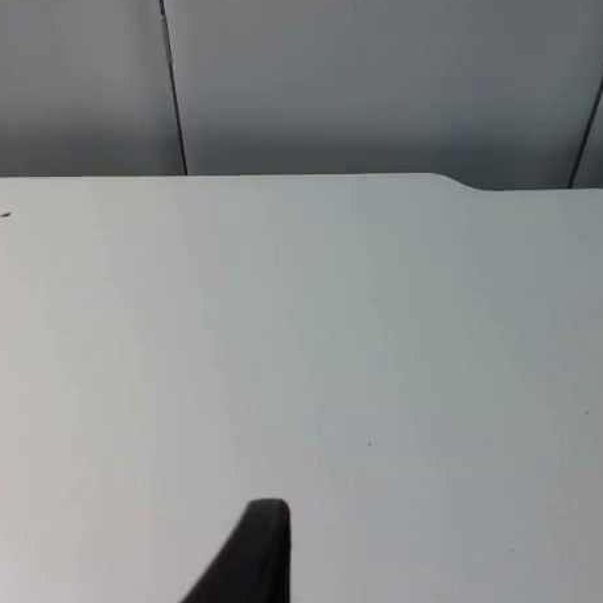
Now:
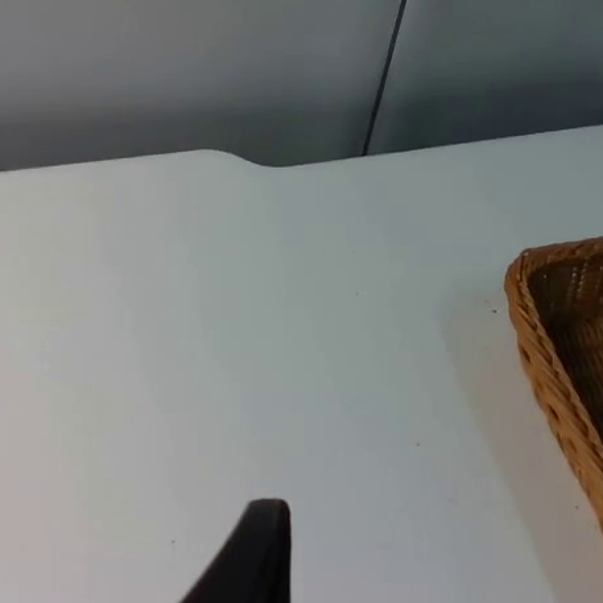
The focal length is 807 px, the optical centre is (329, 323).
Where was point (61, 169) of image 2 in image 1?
[313, 178]
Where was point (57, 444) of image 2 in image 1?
[285, 365]
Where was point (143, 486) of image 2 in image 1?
[346, 405]
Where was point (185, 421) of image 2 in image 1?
[385, 365]
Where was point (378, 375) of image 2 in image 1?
[556, 355]
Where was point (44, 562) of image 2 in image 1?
[265, 443]
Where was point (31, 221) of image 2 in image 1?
[285, 211]
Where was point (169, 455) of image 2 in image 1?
[370, 387]
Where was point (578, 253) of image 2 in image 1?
out of view
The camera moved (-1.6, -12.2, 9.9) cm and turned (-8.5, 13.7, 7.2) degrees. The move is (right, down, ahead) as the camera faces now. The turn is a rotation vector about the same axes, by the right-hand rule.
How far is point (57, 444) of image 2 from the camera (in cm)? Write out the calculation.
Match in image 1: (285, 365)
Lens distortion: small
Without the rotation = (285, 365) rotated by (8.5, -13.7, -7.2) degrees = (83, 262)
Parallax in y = 262 - 444 = -182 px
Pixels from centre = 262 - 323 = -61 px
Depth = (focal length * move down - pixels from centre * move ahead) / parallax = (807 * (-12.2) - (-61) * 9.9) / (-182) = (-9845.4 - (-603.9)) / (-182) = -9241.5 / (-182) = 50.8 cm
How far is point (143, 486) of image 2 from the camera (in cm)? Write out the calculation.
Match in image 1: (346, 405)
Lens distortion: small
Without the rotation = (346, 405) rotated by (8.5, -13.7, -7.2) degrees = (154, 295)
Parallax in y = 295 - 486 = -191 px
Pixels from centre = 295 - 323 = -28 px
Depth = (focal length * move down - pixels from centre * move ahead) / parallax = (807 * (-12.2) - (-28) * 9.9) / (-191) = (-9845.4 - (-277.2)) / (-191) = -9568.2 / (-191) = 50.1 cm
